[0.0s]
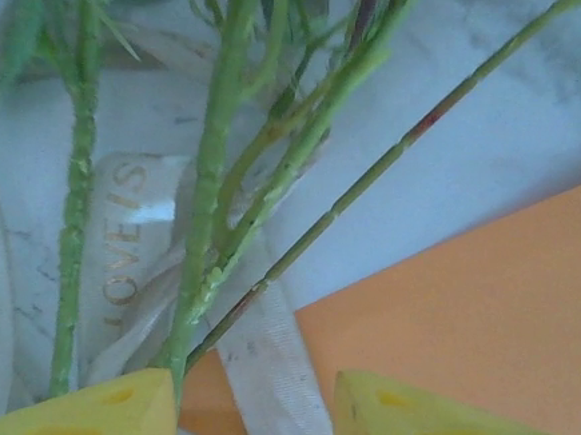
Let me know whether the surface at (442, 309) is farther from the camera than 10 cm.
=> Yes
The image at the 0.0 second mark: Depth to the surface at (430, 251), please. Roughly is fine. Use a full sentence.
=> Looking through the camera, the surface at (430, 251) is about 16 cm away.
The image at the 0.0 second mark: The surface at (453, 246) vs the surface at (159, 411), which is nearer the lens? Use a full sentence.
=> Weighing the surface at (453, 246) against the surface at (159, 411) for camera distance, the nearer is the surface at (159, 411).
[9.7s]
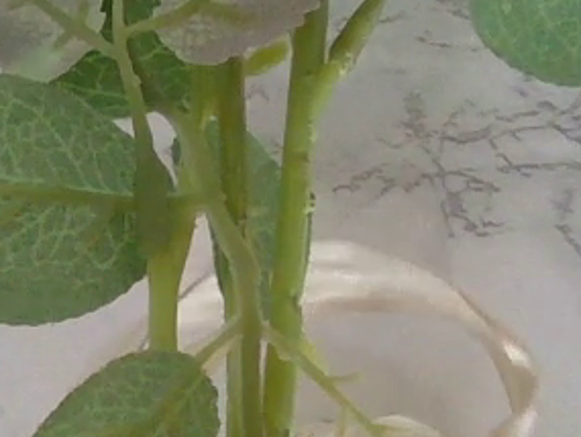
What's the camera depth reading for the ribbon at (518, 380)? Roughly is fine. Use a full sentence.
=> From the viewpoint of this photo, the ribbon at (518, 380) is 18 cm away.
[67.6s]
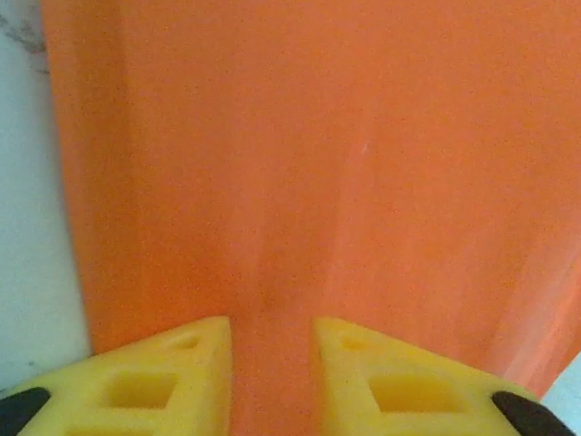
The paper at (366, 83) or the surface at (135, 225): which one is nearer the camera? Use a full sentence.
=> Between the surface at (135, 225) and the paper at (366, 83), the nearer to the camera turns out to be the surface at (135, 225).
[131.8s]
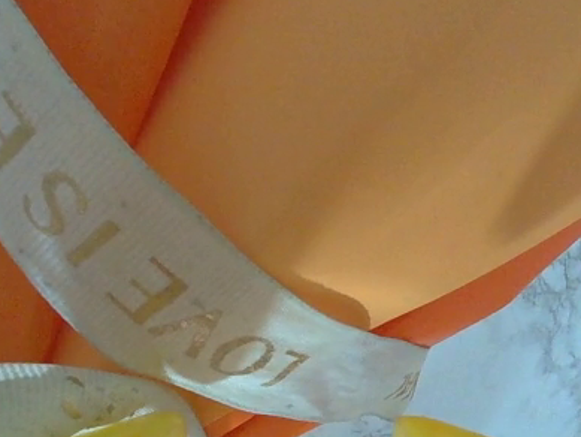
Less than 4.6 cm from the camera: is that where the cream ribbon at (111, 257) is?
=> No
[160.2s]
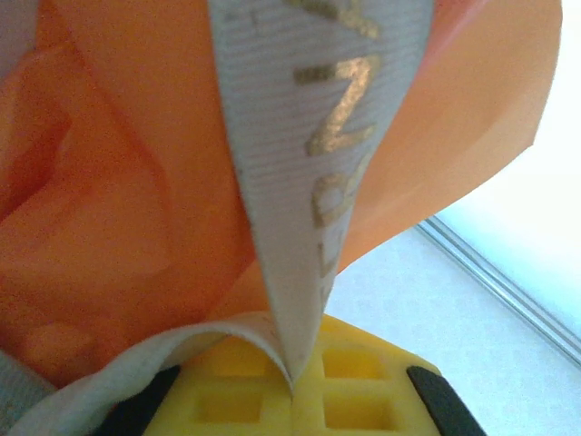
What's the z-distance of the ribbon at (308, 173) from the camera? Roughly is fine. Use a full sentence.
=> The ribbon at (308, 173) appears at a camera distance of 6 cm.
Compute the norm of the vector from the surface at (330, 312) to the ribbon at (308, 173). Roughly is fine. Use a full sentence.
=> Going straight from the surface at (330, 312) to the ribbon at (308, 173) covers 65 cm.
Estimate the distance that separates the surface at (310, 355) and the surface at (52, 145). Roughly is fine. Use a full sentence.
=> Measured in 3D, the distance from the surface at (310, 355) to the surface at (52, 145) is 6 cm.
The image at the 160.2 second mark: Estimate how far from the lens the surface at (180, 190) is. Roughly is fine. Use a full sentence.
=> The surface at (180, 190) has a depth from the camera of 6 cm.
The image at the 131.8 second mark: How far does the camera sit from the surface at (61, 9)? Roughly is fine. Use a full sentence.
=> The distance between the lens and the surface at (61, 9) is 8 cm.
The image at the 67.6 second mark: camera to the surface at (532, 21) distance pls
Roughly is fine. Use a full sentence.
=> The surface at (532, 21) is at a depth of 11 cm.
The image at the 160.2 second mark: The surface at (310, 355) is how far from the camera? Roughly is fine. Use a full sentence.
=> From the lens, the surface at (310, 355) is about 7 cm away.
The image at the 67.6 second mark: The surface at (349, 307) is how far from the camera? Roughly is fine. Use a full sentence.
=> The camera's distance to the surface at (349, 307) comes out to 12 cm.
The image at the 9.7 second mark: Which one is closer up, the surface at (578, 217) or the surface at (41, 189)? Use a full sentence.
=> The surface at (578, 217) and the surface at (41, 189) differ in depth, and the closer of them is the surface at (41, 189).
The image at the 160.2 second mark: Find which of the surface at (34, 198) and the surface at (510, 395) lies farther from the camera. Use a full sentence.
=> As for the surface at (34, 198) and the surface at (510, 395), the farther away is the surface at (510, 395).
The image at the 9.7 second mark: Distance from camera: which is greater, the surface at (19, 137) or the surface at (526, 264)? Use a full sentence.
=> Between the surface at (19, 137) and the surface at (526, 264), the one lying at greater depth is the surface at (526, 264).
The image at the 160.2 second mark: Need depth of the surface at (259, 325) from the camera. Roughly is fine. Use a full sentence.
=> The z-distance from the camera to the surface at (259, 325) is 7 cm.
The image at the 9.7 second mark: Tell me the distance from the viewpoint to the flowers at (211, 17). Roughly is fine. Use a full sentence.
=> In camera coordinates, the flowers at (211, 17) have a depth of 10 cm.
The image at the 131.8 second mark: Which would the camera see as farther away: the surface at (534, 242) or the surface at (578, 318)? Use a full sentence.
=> Looking at the surface at (534, 242) and the surface at (578, 318), the one further back is the surface at (578, 318).
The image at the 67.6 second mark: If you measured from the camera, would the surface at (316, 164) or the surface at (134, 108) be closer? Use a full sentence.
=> Of the surface at (316, 164) and the surface at (134, 108), nearest the camera position is the surface at (134, 108).
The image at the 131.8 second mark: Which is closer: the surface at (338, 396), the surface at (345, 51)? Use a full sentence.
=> Of the surface at (338, 396) and the surface at (345, 51), the lower depth value goes to the surface at (345, 51).
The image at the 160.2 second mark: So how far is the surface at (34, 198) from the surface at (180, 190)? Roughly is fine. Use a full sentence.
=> The vector from the surface at (34, 198) to the surface at (180, 190) has a length of 3 cm.
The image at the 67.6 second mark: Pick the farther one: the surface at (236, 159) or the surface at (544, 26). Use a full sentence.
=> Seen from the camera, of the surface at (236, 159) and the surface at (544, 26) the further one is the surface at (544, 26).
